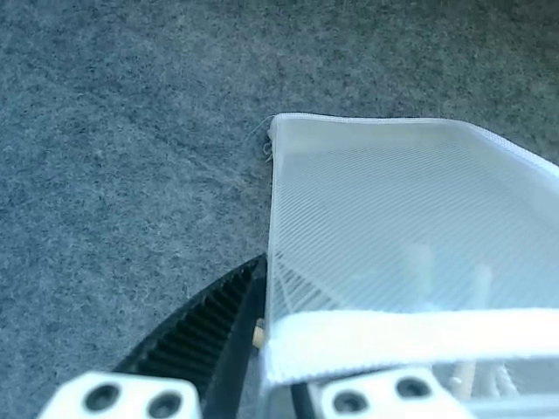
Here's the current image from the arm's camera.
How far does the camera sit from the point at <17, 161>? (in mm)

About 250 millimeters

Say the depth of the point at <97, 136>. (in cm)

About 25.8 centimeters

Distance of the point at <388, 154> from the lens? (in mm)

About 255 millimeters

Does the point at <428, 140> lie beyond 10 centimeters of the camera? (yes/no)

Yes

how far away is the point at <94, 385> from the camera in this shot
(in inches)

About 3.0 inches

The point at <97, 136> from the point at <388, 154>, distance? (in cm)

About 18.9 centimeters

